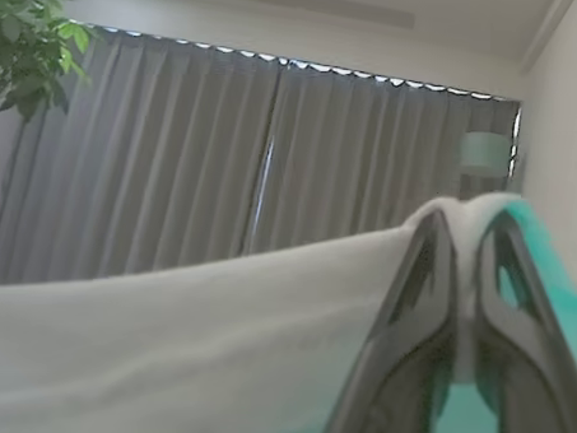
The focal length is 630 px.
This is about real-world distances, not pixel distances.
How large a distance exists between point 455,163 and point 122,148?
205.4cm

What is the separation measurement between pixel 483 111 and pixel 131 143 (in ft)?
7.25

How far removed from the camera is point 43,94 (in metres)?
3.50

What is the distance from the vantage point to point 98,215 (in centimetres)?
420.0

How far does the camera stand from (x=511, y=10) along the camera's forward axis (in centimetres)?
325.2

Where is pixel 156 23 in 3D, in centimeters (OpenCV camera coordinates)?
(-81.9, -123.7, 428.3)

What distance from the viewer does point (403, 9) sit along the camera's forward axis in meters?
3.69

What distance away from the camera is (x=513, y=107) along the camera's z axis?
389.5 cm

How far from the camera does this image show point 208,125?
164.35 inches

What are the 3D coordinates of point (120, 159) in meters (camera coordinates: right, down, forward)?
(-0.991, -0.356, 4.223)

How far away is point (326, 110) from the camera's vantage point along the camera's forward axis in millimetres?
4076

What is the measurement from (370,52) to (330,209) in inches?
41.77

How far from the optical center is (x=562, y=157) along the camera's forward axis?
244.7 cm

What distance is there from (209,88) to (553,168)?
236.0 centimetres

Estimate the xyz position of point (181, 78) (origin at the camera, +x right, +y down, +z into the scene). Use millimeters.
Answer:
(-652, -880, 4235)

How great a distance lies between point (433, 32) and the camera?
3884mm
